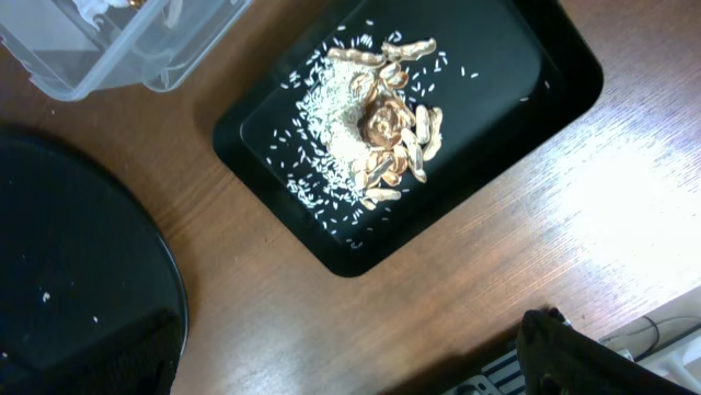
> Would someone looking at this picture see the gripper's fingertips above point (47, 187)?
no
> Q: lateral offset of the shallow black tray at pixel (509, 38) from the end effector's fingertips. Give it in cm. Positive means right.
+13.0
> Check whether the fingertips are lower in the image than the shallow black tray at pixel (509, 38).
yes
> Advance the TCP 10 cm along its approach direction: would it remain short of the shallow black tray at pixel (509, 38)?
yes
